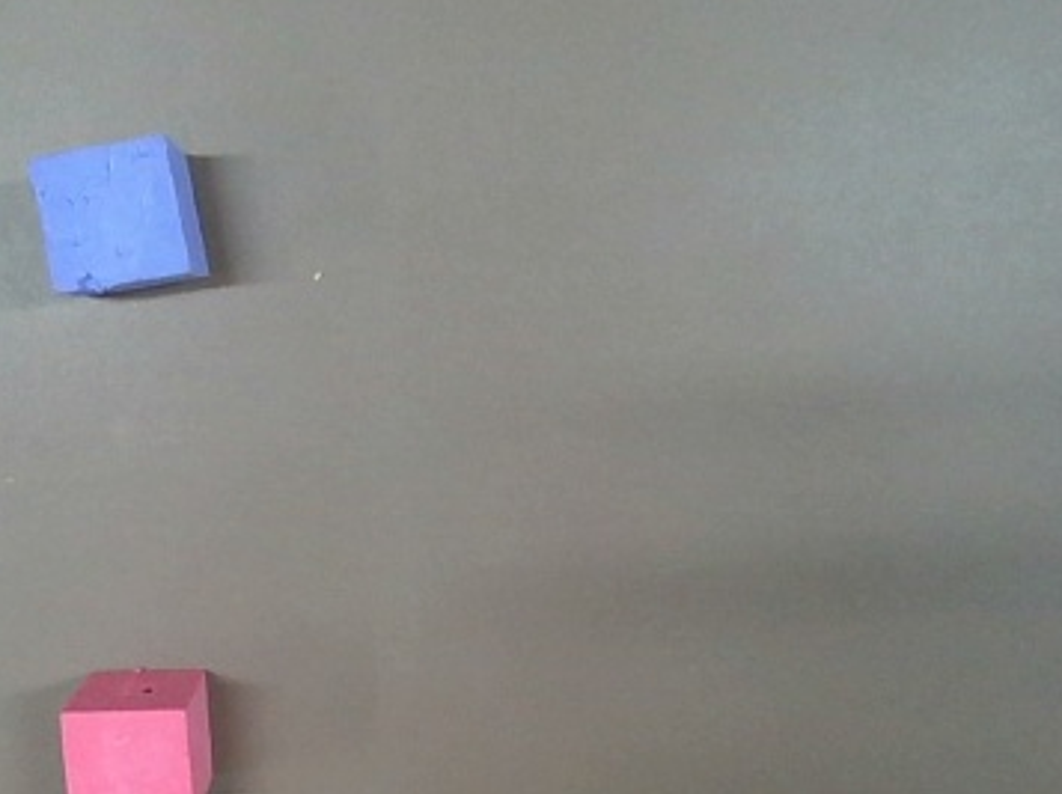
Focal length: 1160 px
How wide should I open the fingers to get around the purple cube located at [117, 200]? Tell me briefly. Best guess: 6.5 cm.
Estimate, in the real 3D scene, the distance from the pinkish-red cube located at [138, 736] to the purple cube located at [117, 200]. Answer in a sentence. I'd say 24.2 cm.
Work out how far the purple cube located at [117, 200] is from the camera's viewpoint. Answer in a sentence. I'd estimate 49.5 cm.
